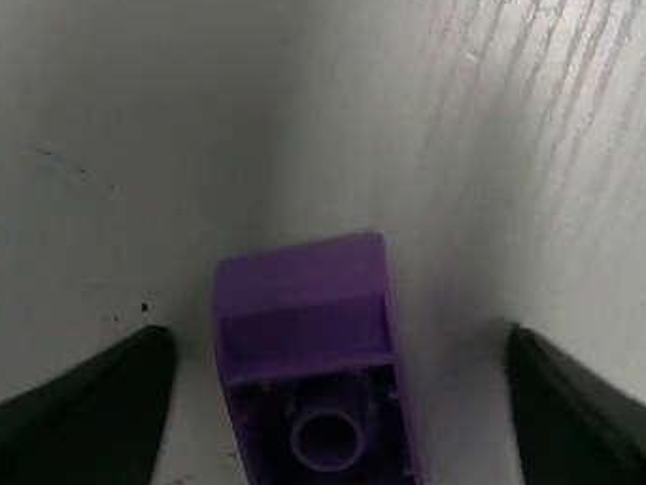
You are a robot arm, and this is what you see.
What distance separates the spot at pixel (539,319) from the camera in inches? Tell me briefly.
5.7 inches or so.

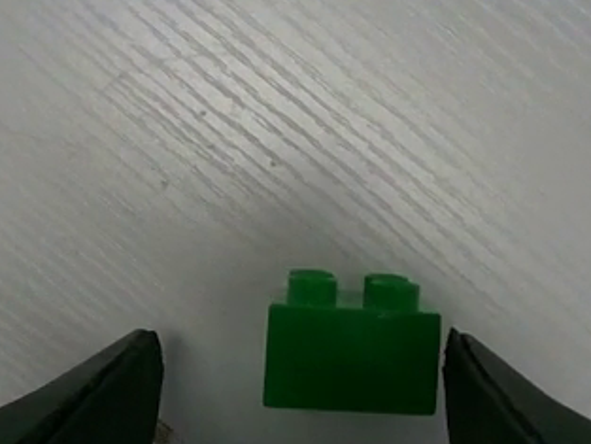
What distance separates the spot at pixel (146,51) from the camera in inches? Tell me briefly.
6.4 inches or so.

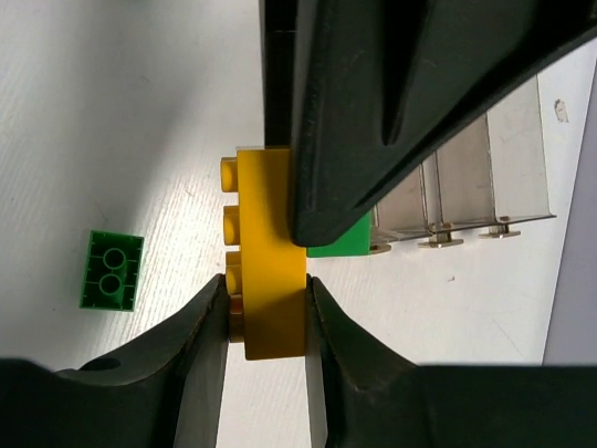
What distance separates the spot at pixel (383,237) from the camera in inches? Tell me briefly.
13.0 inches or so.

